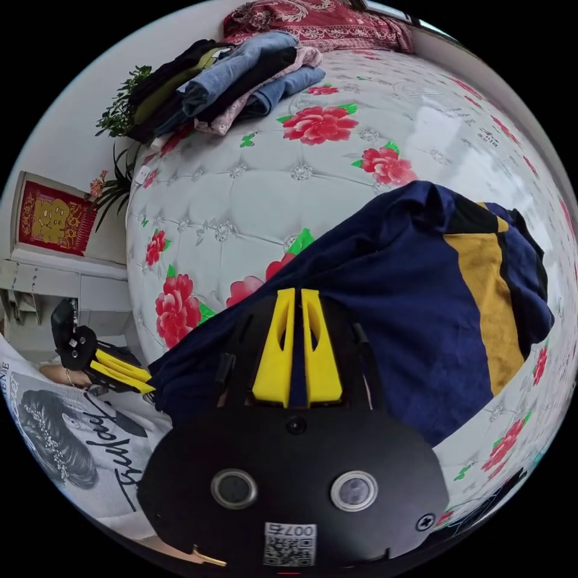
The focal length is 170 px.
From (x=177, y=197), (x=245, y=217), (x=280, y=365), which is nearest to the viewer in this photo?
(x=280, y=365)

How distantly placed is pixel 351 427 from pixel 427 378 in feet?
0.468

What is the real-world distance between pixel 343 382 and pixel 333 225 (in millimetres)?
163

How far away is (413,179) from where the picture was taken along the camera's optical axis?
0.489 ft

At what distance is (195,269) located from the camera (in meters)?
0.229

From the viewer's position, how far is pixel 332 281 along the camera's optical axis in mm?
156

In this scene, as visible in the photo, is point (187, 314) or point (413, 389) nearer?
point (413, 389)

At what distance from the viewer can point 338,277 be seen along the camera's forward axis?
0.504 feet

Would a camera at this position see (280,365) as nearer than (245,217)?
Yes

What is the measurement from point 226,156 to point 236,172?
0.221 feet

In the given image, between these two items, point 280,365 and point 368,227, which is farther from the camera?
point 368,227

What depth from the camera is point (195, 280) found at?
0.228 metres

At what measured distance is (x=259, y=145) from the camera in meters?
0.220

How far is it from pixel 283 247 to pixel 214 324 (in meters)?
0.129

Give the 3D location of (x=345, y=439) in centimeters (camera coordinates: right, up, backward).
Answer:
(1.7, -4.4, -4.0)

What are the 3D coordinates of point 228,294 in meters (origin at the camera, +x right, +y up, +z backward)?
(-0.079, 0.003, -0.206)

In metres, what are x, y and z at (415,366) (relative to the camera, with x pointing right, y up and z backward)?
(0.119, -0.067, -0.127)

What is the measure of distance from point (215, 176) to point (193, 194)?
0.181 feet

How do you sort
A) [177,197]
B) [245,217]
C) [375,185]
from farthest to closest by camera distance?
[177,197], [245,217], [375,185]

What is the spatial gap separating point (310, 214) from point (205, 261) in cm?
15.9

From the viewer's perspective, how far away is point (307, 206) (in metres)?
0.186

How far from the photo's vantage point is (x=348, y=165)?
0.175m

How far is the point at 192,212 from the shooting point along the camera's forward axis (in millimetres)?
246
